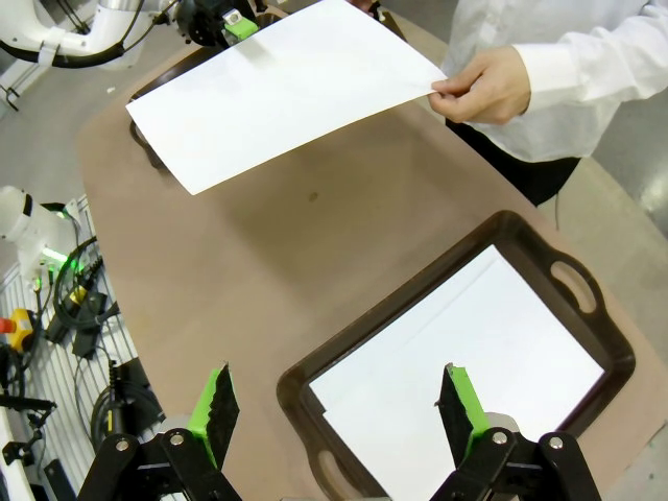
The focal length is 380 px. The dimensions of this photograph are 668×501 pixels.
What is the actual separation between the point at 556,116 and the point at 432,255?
320 mm

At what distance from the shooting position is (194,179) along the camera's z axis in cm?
33.8

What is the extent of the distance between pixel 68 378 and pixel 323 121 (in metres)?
0.78

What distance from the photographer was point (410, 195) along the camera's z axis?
0.53 meters

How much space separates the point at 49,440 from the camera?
2.023ft

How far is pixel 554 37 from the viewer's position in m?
0.40

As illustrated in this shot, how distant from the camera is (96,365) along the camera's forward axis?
66.2cm

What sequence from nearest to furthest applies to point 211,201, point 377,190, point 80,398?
1. point 377,190
2. point 211,201
3. point 80,398

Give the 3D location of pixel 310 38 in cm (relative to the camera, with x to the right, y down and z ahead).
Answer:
(-3.0, -25.8, 38.5)

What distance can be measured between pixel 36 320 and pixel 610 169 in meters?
2.23

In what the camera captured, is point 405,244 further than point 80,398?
No

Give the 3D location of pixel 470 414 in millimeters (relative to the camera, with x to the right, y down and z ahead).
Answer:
(40, 46, 102)

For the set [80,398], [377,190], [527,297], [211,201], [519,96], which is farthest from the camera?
[80,398]

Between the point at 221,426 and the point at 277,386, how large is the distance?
1.081 feet

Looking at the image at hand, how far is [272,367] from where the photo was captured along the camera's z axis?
18.42 inches

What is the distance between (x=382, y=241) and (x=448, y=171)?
15.0 cm

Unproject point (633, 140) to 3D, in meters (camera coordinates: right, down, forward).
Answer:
(1.561, -0.633, 1.467)

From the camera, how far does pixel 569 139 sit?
53.1cm

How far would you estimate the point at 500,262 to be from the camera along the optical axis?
0.46 m

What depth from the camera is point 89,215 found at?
802 millimetres

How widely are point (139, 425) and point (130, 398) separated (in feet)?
0.18

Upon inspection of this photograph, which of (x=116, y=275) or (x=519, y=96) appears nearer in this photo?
(x=519, y=96)

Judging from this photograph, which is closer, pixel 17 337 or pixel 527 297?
pixel 527 297
